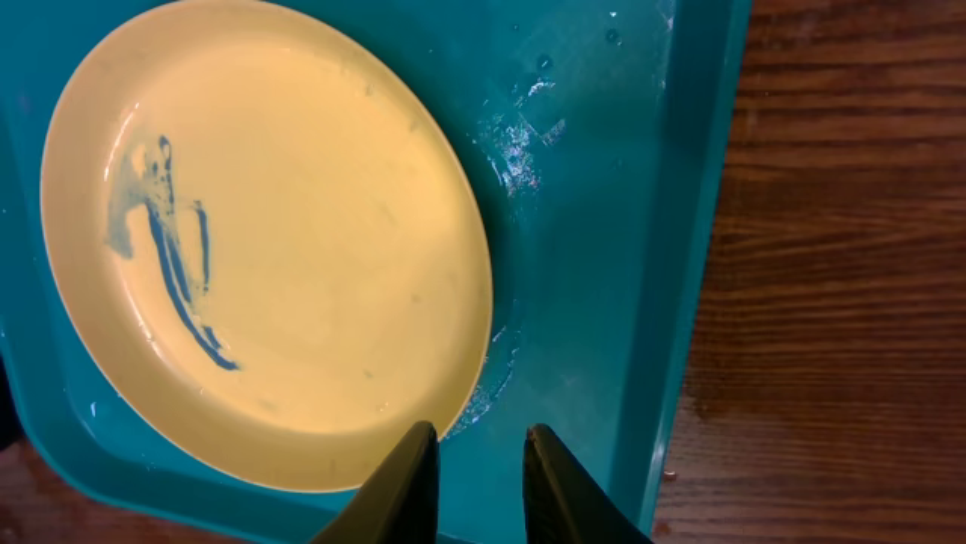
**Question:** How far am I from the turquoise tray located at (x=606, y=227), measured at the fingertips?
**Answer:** 96 millimeters.

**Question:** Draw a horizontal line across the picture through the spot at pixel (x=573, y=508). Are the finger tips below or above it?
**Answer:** Above.

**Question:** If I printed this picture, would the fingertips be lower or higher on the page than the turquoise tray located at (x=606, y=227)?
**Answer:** Lower.

